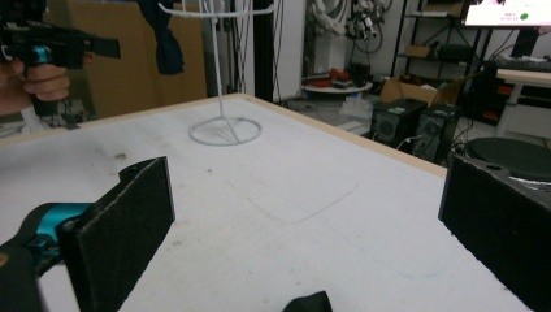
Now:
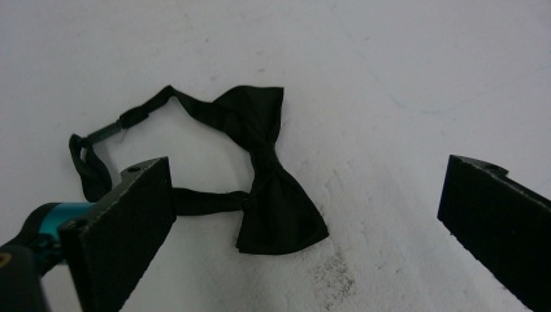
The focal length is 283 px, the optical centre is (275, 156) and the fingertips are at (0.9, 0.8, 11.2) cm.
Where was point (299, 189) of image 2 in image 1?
out of view
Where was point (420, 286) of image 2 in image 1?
out of view
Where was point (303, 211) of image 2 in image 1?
out of view
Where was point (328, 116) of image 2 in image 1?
[365, 303]
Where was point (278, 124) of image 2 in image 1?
out of view
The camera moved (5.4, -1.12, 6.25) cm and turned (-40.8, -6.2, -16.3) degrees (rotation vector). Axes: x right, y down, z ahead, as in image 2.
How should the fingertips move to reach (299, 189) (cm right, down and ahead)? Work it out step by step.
In image 1: out of view, so can't triangulate
Estimated depth ≈ 15.1 cm
Right of the camera = (x − centre x) × depth ÷ focal length = (299 − 275) × 15.1 ÷ 283 = 1.3 cm
Down from the camera = (y − centre y) × depth ÷ focal length = (189 − 156) × 15.1 ÷ 283 = 1.8 cm
Offset = (right, down, depth) − fingertips = (1.3, 1.8, 15.1) − (0.9, 0.8, 11.2) = (0.4, 1.0, 3.9) cm
Between the fingers? no
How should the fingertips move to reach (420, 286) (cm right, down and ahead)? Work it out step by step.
In image 1: out of view, so can't triangulate
Estimated depth ≈ 15.5 cm
Right of the camera = (x − centre x) × depth ÷ focal length = (420 − 275) × 15.5 ÷ 283 = 7.9 cm
Down from the camera = (y − centre y) × depth ÷ focal length = (286 − 156) × 15.5 ÷ 283 = 7.1 cm
Offset = (right, down, depth) − fingertips = (7.9, 7.1, 15.5) − (0.9, 0.8, 11.2) = (7.0, 6.3, 4.3) cm
Between the fingers? no
